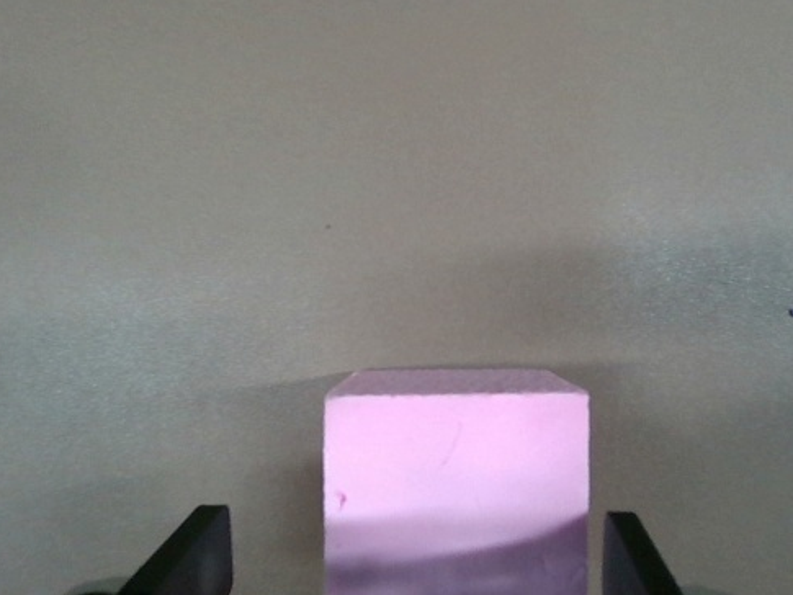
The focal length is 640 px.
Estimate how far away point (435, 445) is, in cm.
14.3
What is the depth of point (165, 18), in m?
0.202
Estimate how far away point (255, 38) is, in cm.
20.3
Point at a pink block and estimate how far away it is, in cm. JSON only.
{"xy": [456, 518], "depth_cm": 14.3}
